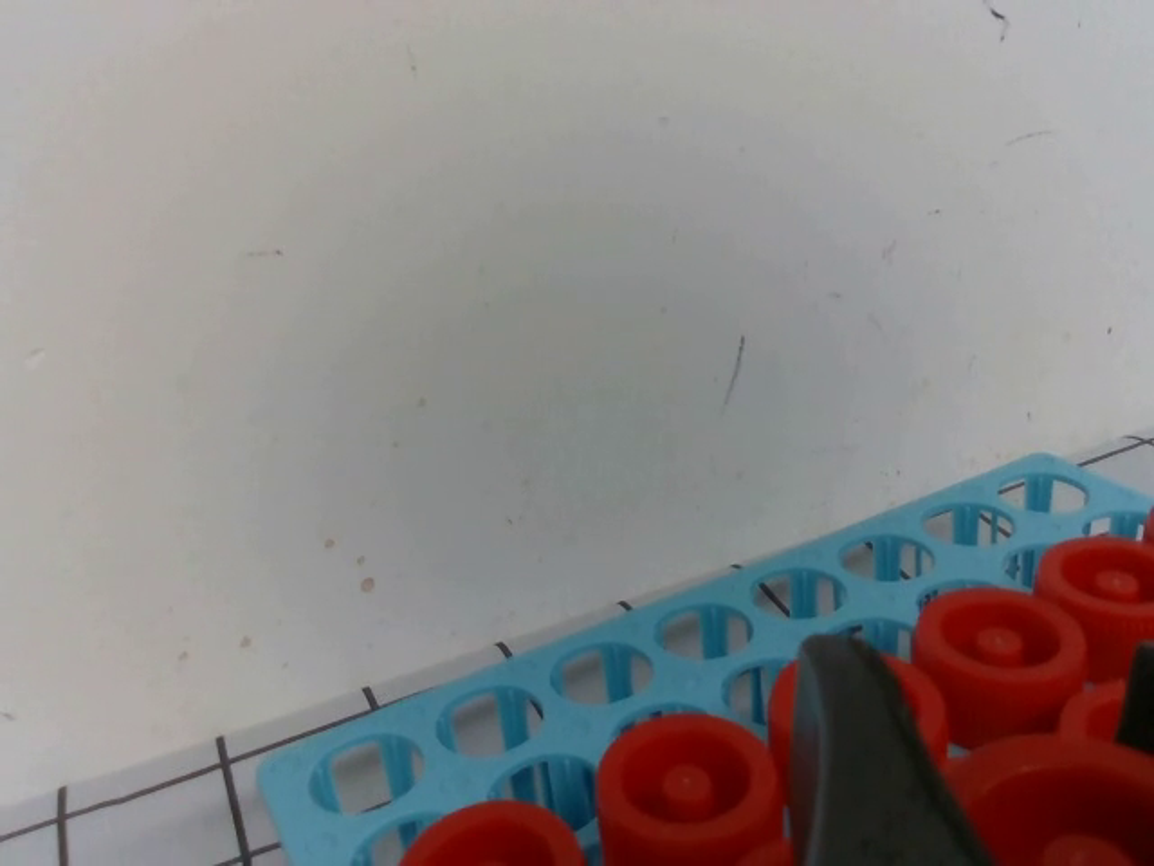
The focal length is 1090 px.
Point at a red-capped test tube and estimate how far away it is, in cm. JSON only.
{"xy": [999, 650], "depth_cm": 19.7}
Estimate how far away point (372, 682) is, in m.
0.38
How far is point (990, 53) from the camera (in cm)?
39.2
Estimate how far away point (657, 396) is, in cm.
38.6
